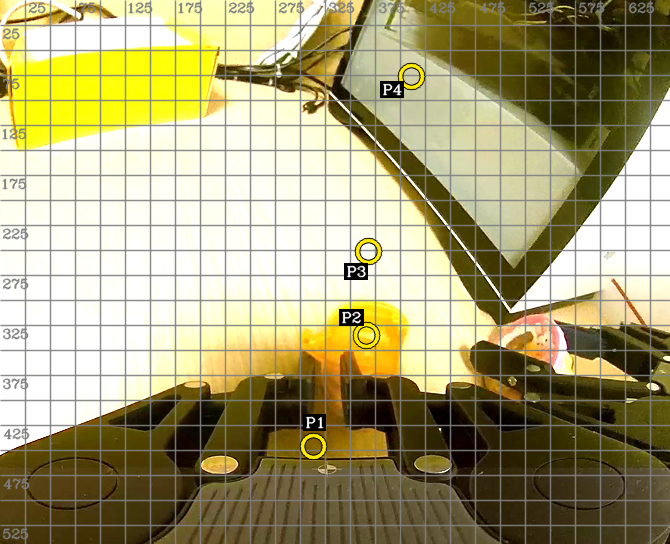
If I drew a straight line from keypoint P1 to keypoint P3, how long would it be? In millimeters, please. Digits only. 145
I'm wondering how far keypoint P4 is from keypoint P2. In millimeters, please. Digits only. 263
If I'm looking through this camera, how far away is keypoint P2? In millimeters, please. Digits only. 152
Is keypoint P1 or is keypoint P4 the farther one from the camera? keypoint P4
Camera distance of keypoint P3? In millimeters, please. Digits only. 252
